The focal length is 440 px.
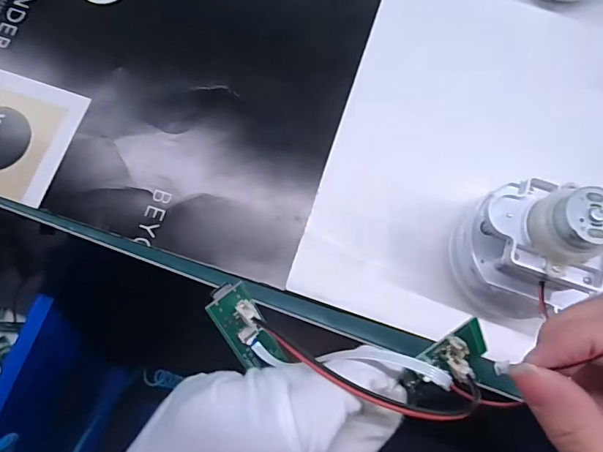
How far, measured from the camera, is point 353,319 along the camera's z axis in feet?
0.808

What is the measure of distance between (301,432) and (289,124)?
193 millimetres

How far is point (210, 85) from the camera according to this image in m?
0.281

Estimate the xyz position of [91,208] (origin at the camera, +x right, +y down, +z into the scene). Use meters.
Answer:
(-0.124, -0.011, 0.258)

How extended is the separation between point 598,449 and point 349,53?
0.242 metres

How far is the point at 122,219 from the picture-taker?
0.839ft

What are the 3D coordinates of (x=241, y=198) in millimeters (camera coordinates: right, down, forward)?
(-36, -16, 262)

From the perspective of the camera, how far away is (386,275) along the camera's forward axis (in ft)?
0.825

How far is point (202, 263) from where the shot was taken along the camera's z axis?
0.826 ft

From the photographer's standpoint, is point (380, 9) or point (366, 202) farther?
point (380, 9)

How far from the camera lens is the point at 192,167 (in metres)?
0.267

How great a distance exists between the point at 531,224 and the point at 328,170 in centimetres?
11.5

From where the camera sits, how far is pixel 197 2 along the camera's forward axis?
29.8 centimetres

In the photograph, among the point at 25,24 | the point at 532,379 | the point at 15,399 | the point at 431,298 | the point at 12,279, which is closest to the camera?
the point at 532,379

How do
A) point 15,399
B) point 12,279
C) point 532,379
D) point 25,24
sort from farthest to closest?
point 12,279, point 15,399, point 25,24, point 532,379

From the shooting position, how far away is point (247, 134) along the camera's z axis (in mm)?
275

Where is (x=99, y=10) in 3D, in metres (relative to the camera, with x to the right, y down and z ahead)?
(-0.135, -0.144, 0.292)

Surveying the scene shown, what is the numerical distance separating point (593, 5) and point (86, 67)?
33.5 centimetres

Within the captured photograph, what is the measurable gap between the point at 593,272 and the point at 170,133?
23.8 centimetres

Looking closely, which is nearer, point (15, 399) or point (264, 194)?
point (264, 194)

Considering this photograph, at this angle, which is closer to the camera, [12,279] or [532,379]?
[532,379]

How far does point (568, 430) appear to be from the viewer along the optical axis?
0.443 feet
